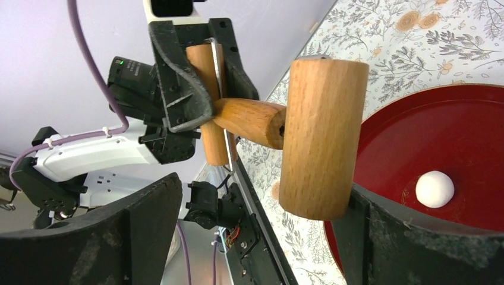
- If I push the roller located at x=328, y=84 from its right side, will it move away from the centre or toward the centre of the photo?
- toward the centre
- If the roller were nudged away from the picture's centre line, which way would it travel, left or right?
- right
